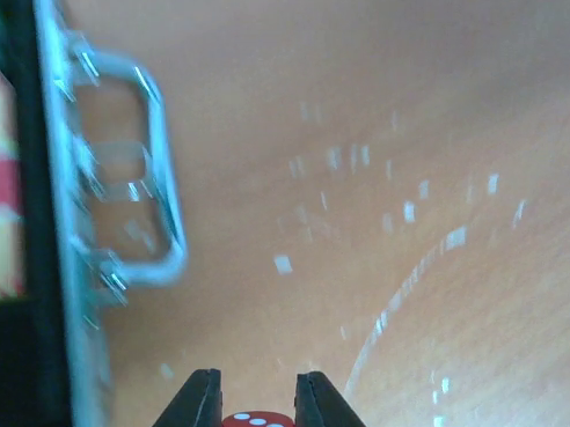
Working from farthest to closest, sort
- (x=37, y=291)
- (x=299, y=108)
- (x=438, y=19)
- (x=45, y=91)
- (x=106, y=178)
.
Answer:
(x=438, y=19) → (x=299, y=108) → (x=106, y=178) → (x=45, y=91) → (x=37, y=291)

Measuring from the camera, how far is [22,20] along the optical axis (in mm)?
186

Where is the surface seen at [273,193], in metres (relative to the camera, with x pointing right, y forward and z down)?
(-0.005, 0.210, -0.009)

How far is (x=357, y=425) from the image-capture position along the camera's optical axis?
0.066m

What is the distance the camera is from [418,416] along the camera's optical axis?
0.188 metres

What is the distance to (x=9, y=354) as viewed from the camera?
0.499 ft

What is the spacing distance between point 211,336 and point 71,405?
6.1 centimetres

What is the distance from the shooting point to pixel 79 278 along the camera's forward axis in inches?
6.26

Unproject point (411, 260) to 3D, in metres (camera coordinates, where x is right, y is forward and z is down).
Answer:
(0.057, 0.208, 0.022)

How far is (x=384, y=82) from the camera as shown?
0.767 feet

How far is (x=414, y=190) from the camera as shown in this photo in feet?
0.716

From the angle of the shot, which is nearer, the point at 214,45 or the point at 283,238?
the point at 283,238

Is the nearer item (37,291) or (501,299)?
(37,291)

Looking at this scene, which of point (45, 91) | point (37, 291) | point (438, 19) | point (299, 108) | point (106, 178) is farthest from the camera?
point (438, 19)

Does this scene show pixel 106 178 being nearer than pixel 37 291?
No

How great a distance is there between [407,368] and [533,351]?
2.27 inches

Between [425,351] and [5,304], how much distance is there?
0.169 metres

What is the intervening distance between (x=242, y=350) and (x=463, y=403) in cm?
9.6

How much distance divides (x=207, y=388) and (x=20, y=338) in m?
0.111

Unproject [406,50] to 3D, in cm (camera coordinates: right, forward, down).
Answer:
(6.2, 24.1, -8.4)

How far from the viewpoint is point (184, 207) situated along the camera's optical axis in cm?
20.3

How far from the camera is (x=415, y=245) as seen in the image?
0.689ft

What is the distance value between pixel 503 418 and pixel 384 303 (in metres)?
0.068
